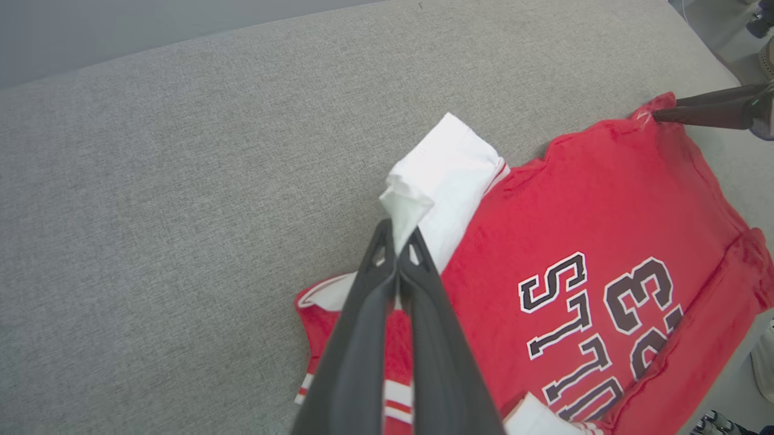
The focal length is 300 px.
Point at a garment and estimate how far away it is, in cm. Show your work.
Pixel: (611, 261)
Edge pixels: (528, 163), (689, 414)
Apparent size = sqrt((689 - 528)^2 + (414 - 163)^2) = 298 px
Real size: about 24.2 cm
Depth = focal length * real size / apparent size = 300 * 24.2 / 298 = 24.4 cm
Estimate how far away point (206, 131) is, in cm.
20.8
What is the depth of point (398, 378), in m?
0.178
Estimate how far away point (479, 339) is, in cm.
19.8
